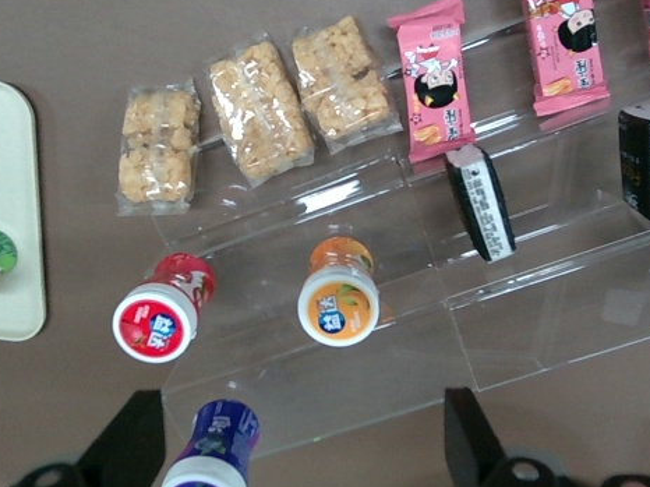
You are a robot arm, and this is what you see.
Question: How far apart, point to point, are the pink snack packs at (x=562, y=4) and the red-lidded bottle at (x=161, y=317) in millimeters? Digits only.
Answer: 370

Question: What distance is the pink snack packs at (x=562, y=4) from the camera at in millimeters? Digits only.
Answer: 387

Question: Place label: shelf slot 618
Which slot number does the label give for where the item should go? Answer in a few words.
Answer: Shelf slot 618

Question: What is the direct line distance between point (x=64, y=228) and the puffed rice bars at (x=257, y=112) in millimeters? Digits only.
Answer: 241

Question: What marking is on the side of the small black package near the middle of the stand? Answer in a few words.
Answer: A white label with dark print

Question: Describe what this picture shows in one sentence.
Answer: Packaged snacks and small bottles are arranged on and around a clear stepped display stand, with black gripper fingers at the bottom edge.

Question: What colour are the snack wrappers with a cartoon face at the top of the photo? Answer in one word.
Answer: Pink

